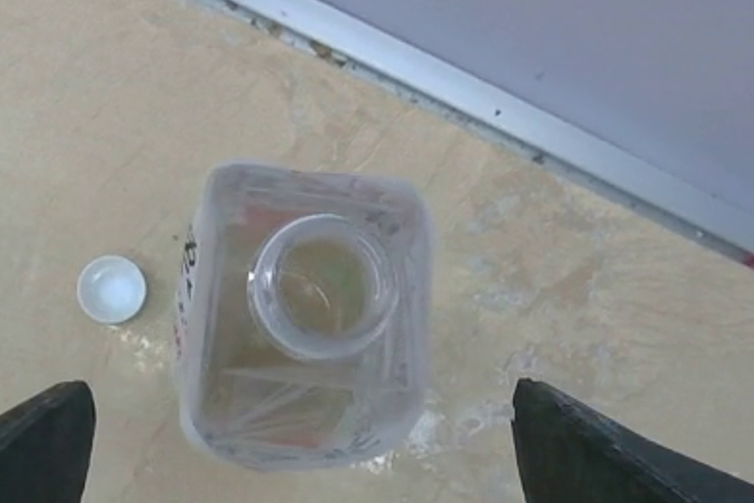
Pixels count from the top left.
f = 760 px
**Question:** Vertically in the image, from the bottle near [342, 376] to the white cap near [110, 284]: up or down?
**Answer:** up

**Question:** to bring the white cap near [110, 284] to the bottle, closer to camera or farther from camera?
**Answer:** closer

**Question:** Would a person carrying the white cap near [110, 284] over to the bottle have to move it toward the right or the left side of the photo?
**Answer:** right

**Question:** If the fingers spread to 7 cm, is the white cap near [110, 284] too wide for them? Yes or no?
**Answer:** No.

